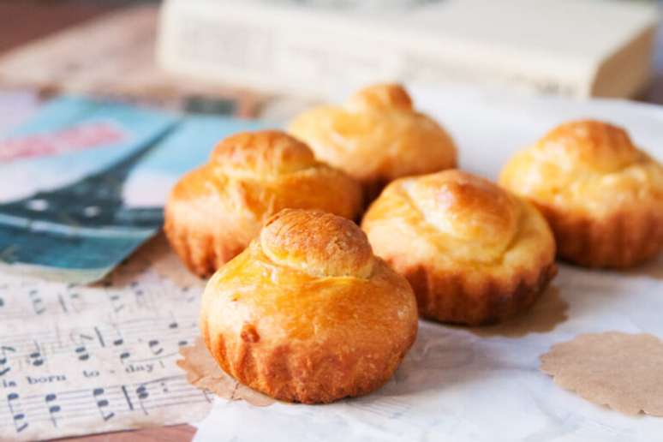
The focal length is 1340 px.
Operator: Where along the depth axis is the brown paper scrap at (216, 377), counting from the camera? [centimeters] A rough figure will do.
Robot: I'd say 48cm.
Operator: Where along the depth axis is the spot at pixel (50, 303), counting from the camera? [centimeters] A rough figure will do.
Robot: I'd say 52cm.
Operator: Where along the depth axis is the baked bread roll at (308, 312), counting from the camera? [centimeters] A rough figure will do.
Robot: I'd say 45cm.
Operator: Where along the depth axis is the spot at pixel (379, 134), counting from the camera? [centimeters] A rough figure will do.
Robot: I'd say 59cm.
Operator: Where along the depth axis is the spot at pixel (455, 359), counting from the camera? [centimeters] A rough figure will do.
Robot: I'd say 49cm.
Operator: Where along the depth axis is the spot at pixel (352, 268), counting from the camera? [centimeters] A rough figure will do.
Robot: I'd say 47cm.
